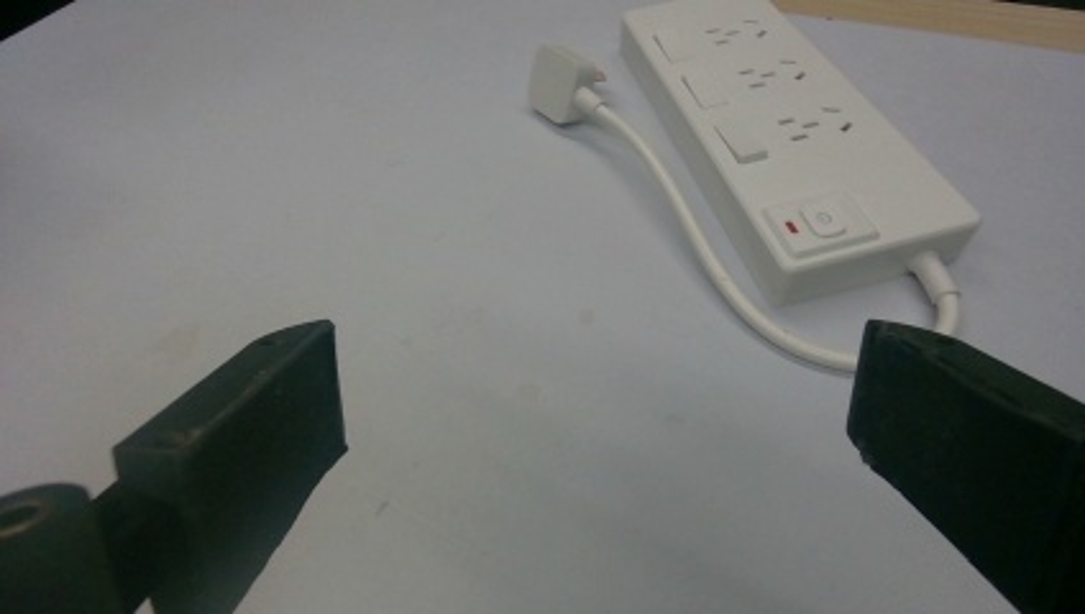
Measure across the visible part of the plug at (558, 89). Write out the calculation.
Actual span ≈ 3.8 cm
Edges: (545, 115), (576, 54)
Span in pixels = √((576 − 545)² + (115 − 54)²) = 68 px
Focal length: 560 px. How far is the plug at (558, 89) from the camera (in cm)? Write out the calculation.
Depth = focal length × actual span ÷ span in pixels = 560 × 3.8 ÷ 68 = 31.3 cm
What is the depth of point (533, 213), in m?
0.283
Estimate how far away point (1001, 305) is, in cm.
22.6
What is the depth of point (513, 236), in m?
0.275
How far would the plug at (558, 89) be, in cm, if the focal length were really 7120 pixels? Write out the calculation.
Depth = focal length × actual span ÷ span in pixels = 7120 × 3.8 ÷ 68 = 397.9 cm
